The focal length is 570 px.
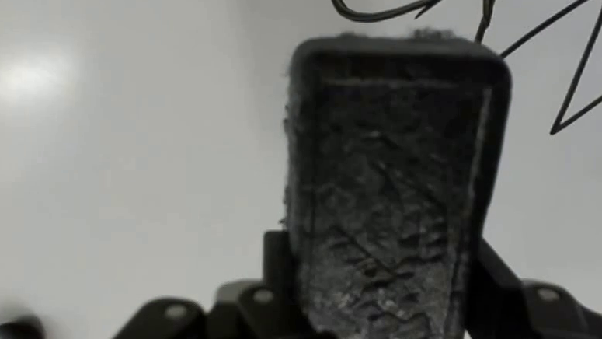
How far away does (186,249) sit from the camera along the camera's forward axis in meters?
0.27

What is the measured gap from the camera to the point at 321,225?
0.447 ft

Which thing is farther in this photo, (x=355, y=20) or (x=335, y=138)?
(x=355, y=20)

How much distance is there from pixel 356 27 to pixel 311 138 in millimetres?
129

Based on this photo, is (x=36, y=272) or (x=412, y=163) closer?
(x=412, y=163)

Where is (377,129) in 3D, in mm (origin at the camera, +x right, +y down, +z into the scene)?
(17, -9, 131)

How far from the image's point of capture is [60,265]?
10.87 inches

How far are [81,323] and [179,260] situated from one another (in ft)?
0.21

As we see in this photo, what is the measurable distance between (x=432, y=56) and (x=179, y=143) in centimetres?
15.8

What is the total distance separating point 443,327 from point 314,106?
67 mm

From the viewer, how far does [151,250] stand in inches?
10.73

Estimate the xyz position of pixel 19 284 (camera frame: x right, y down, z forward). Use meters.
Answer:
(-0.144, 0.059, 0.279)

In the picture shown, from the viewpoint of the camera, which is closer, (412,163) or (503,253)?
(412,163)

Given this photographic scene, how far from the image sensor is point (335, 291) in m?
0.14

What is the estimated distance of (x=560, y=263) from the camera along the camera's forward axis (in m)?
0.27

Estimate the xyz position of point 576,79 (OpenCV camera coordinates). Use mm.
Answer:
(115, -37, 249)

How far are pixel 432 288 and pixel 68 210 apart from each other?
0.633 ft

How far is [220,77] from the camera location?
253mm

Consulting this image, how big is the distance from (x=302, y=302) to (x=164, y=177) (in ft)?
0.47

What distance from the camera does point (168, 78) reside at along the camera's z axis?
25.4cm

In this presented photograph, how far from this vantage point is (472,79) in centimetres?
12.9
